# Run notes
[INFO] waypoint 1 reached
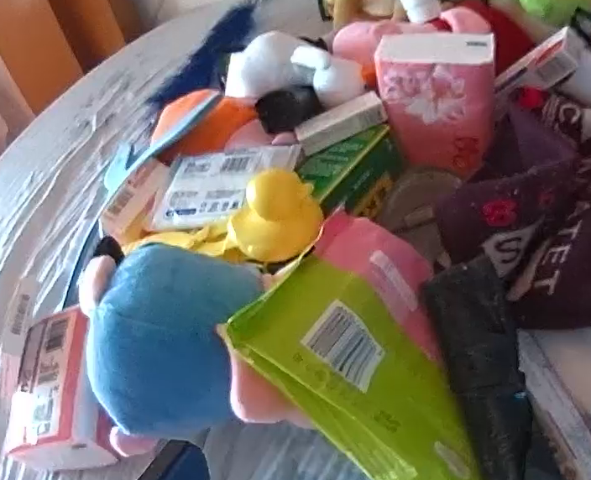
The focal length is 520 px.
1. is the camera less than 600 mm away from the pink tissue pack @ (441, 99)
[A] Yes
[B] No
[A] Yes
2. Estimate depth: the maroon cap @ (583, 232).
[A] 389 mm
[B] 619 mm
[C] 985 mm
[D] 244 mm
[D] 244 mm
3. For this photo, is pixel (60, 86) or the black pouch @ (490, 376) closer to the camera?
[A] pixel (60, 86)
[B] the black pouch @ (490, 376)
[B] the black pouch @ (490, 376)
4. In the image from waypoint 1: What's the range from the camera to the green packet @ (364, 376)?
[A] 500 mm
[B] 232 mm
[B] 232 mm
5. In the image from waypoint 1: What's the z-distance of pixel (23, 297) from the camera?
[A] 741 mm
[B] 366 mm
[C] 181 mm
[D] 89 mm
[B] 366 mm
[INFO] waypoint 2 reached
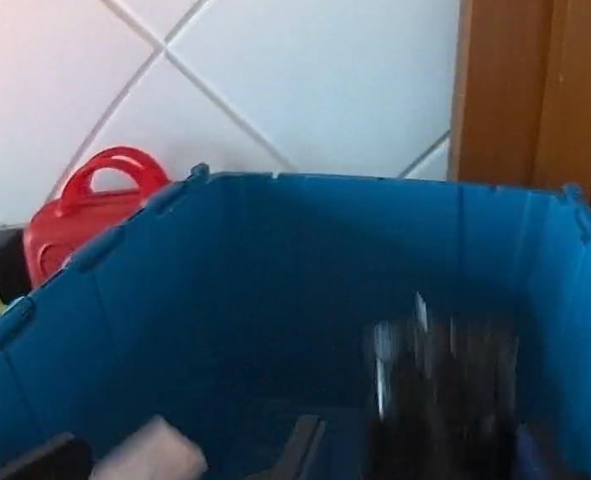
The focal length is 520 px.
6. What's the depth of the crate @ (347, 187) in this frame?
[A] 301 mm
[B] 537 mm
[B] 537 mm
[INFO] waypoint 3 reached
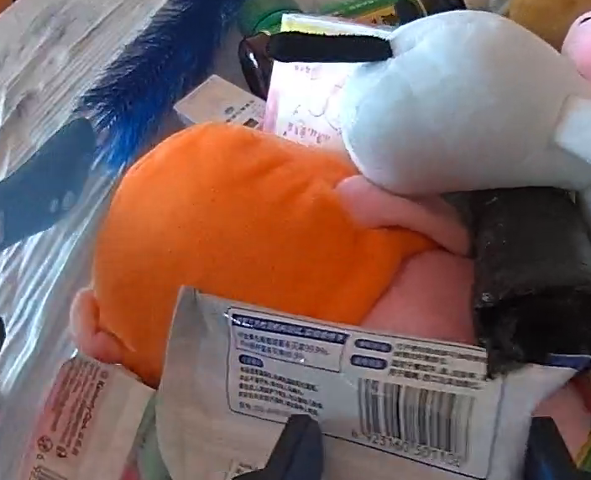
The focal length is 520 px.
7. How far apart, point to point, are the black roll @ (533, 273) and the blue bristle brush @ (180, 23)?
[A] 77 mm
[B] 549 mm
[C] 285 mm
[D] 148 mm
[C] 285 mm
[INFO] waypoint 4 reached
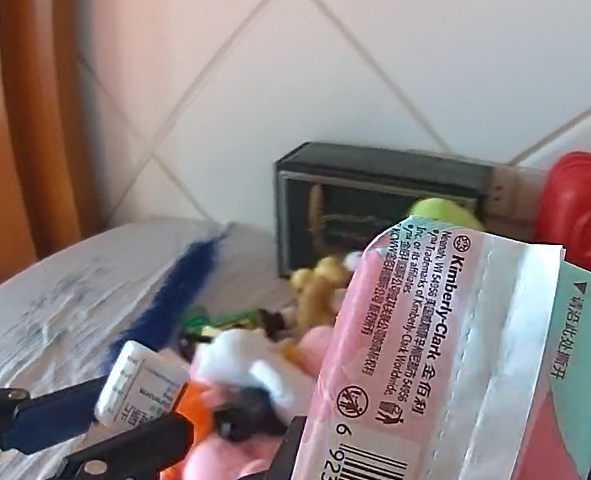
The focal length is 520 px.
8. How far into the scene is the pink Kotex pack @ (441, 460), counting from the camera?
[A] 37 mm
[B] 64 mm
[B] 64 mm
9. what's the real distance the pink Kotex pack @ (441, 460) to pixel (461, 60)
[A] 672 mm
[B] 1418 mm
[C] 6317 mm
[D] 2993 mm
[A] 672 mm
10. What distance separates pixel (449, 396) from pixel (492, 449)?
9 mm
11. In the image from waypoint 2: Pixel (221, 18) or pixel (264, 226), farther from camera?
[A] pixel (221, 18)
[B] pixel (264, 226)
[A] pixel (221, 18)
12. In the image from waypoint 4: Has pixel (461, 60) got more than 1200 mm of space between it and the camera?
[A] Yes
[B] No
[B] No
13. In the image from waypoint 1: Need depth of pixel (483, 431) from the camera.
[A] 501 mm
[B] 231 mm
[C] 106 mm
[B] 231 mm
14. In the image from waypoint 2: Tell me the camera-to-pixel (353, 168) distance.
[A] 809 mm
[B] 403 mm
[A] 809 mm
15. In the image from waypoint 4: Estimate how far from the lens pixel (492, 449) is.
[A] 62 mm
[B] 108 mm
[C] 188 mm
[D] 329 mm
[A] 62 mm
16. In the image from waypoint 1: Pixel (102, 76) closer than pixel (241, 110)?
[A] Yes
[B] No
[B] No
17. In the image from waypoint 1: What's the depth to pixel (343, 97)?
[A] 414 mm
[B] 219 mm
[A] 414 mm
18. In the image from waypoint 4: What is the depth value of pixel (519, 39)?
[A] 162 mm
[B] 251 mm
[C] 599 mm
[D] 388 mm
[C] 599 mm
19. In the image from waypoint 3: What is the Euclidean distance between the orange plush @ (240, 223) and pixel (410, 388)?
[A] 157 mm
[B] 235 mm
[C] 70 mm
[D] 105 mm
[C] 70 mm
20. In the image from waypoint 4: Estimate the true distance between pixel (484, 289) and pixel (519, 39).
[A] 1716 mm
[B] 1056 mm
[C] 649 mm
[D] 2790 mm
[C] 649 mm
